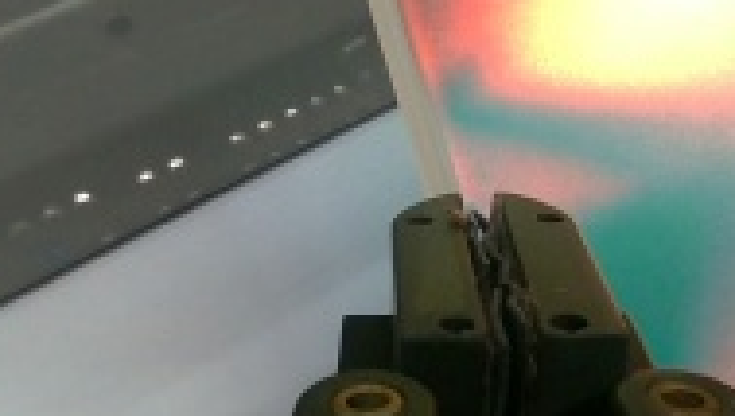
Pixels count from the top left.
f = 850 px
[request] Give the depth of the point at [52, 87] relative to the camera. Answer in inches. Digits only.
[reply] 10.4
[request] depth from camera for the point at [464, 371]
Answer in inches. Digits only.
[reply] 3.1
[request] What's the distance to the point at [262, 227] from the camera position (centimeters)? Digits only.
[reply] 23.0
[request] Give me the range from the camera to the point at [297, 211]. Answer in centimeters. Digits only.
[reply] 23.4
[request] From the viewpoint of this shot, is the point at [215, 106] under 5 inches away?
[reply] No
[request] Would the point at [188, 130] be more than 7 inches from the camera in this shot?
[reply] Yes
